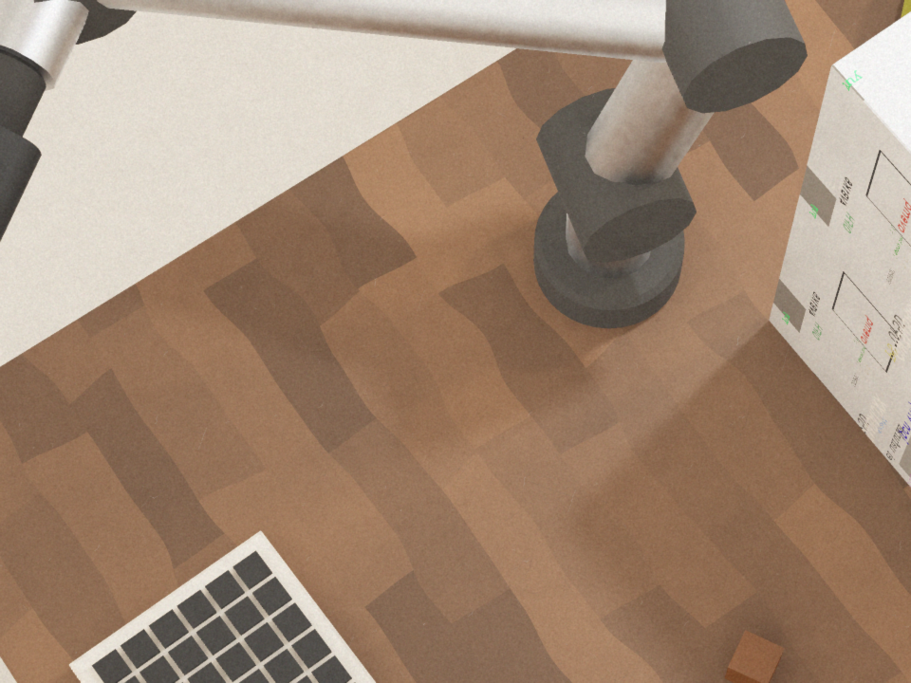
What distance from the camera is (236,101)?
97.07 inches

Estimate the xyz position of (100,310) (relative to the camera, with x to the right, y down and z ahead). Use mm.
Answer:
(-210, -18, 1562)

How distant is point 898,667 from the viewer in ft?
4.83

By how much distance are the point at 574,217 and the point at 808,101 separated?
0.24 metres

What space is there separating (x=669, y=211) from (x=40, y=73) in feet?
1.14

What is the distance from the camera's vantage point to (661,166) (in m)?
1.41

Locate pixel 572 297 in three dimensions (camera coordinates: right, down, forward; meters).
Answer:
(0.068, -0.025, 1.526)

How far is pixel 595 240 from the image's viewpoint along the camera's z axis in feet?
4.72

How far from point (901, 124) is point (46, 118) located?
1349mm

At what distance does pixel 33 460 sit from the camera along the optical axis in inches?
60.10

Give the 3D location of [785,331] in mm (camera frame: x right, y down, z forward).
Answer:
(192, -6, 1541)

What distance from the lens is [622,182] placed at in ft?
4.67

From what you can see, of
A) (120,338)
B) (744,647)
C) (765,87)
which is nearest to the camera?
(765,87)

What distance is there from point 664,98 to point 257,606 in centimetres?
36.9

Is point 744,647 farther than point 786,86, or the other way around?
point 786,86

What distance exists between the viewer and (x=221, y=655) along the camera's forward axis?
4.798 ft

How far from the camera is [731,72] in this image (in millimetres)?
1310

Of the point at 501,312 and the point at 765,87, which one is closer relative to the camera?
the point at 765,87

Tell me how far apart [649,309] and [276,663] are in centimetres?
30.0

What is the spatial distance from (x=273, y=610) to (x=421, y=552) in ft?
0.30

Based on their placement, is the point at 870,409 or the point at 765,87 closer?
the point at 765,87

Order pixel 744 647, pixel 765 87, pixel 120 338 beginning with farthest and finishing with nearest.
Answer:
pixel 120 338
pixel 744 647
pixel 765 87

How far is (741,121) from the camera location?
5.266 ft
